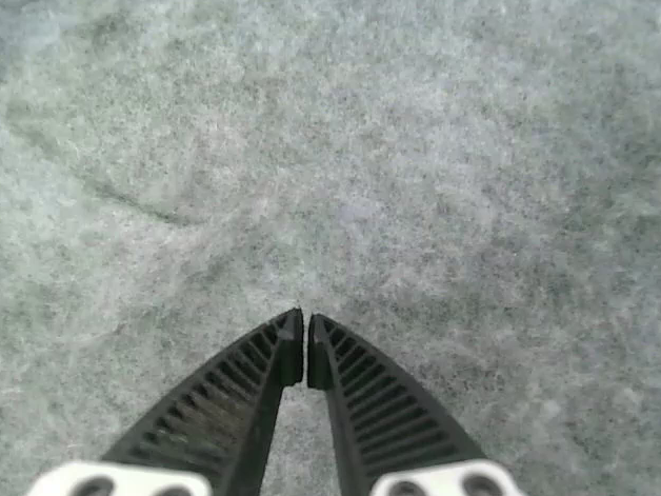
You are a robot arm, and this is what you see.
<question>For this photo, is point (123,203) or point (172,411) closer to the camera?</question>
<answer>point (172,411)</answer>
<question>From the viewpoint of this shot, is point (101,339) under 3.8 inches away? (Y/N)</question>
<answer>N.</answer>
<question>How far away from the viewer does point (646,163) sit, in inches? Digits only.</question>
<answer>5.7</answer>
